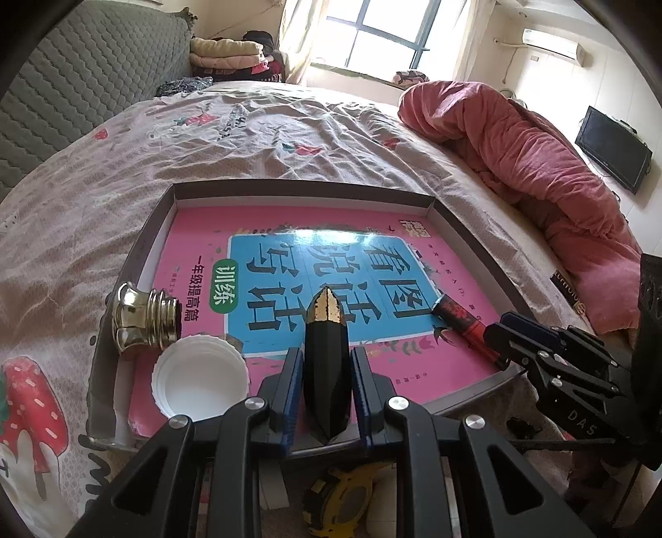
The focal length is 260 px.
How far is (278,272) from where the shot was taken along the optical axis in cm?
18.4

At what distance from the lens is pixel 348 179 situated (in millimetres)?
335

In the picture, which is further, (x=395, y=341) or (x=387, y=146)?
(x=387, y=146)

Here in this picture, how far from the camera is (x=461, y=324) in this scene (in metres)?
0.17

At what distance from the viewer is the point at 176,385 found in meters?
0.10

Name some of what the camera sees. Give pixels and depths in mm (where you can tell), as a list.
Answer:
- light curtain (296,37)
- wrinkled pale sheet (257,137): 362 mm
- black flat television (612,152)

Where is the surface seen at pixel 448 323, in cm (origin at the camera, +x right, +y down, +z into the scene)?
(9.2, 2.5, 18.0)

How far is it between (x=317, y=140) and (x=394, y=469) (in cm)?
48.5

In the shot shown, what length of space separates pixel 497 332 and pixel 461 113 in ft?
2.54

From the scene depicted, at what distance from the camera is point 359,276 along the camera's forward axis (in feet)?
0.65

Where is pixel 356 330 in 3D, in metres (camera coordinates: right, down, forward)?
(0.018, 0.026, 0.162)

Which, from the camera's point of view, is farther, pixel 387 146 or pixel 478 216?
pixel 387 146

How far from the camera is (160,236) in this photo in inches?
6.85

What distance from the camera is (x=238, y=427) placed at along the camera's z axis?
64 millimetres

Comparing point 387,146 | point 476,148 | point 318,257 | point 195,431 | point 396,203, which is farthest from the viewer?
point 476,148

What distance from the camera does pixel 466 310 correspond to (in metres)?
0.18

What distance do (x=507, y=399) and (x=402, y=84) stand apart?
3.10m

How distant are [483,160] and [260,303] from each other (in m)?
0.79
